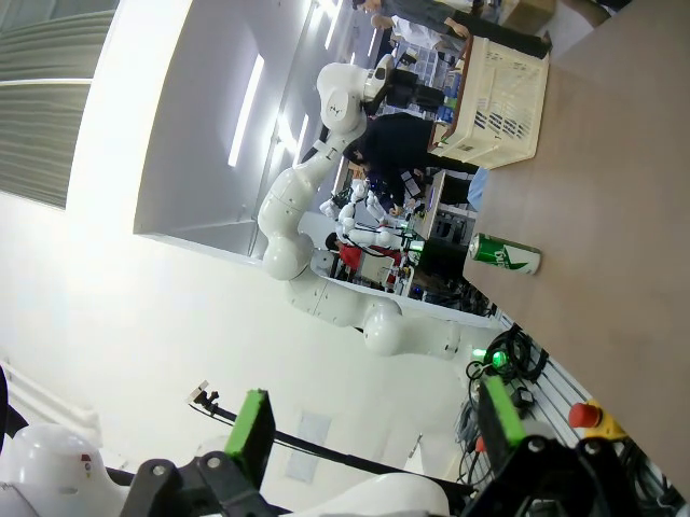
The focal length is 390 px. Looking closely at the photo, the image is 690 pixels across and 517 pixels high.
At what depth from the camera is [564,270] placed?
600mm

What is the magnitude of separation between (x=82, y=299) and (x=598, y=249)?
9.054 feet

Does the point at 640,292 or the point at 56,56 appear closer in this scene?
the point at 640,292

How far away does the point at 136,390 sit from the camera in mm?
2189

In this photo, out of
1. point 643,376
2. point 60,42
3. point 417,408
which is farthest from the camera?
point 60,42

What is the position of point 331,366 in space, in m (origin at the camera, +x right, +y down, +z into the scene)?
(-0.017, 0.476, 1.926)

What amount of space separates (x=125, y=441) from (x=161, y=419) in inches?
17.07

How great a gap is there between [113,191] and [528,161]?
248.3 centimetres

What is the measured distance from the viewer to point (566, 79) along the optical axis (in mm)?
661

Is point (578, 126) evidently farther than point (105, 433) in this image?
No

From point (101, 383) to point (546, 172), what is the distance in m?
2.716

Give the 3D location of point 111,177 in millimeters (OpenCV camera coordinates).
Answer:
(-1537, -652, 2344)

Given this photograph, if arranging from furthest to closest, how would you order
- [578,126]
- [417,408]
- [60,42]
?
1. [60,42]
2. [417,408]
3. [578,126]

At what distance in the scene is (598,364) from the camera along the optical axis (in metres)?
0.430

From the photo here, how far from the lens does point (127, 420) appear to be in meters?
2.224

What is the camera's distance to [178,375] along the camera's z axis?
2.109m

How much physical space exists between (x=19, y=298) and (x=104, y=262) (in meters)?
1.148

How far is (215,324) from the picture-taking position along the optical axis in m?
2.037

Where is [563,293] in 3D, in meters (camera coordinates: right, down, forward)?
(0.391, 0.037, 0.593)

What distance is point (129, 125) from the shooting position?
92.12 inches

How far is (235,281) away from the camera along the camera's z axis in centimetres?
200.7

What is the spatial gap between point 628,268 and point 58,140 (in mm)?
4347

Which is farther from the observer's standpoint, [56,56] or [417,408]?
[56,56]
